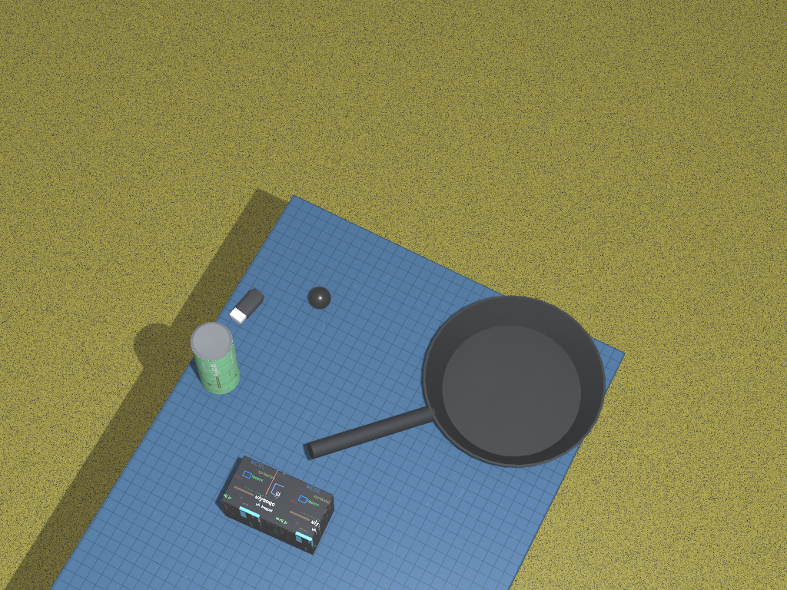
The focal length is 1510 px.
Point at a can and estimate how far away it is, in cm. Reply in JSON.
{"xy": [215, 357], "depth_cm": 189.0}
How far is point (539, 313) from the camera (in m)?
2.035
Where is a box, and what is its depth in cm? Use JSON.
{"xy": [278, 505], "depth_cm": 187.7}
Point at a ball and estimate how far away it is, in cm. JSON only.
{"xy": [320, 297], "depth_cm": 203.7}
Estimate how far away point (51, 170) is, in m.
3.029
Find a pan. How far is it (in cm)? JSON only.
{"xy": [503, 385], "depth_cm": 201.9}
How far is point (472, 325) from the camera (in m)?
2.037
